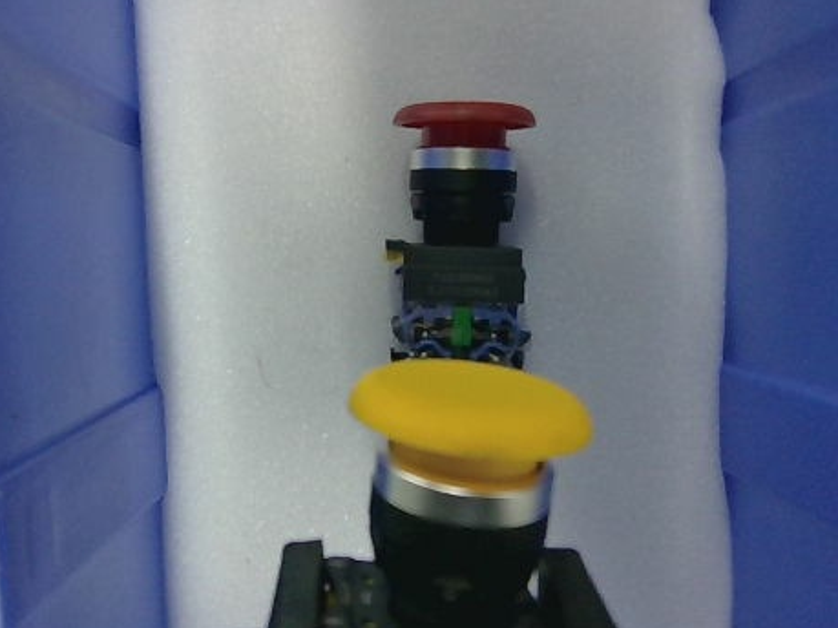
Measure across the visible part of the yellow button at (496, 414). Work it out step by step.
Real size ≈ 3.9 cm
Edge pixels: (353, 390), (590, 430)
Size in pixels = √((590 - 353)² + (430 - 390)²) = 240 px
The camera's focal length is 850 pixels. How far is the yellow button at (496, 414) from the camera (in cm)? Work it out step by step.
Distance from the camera = focal length × real size / size in pixels = 850 × 3.9 / 240 = 13.8 cm
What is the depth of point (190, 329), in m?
0.26
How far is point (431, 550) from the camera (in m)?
0.13
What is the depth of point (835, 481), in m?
0.20
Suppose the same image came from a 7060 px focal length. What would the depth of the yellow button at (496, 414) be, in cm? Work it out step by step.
Distance from the camera = focal length × real size / size in pixels = 7060 × 3.9 / 240 = 114.7 cm
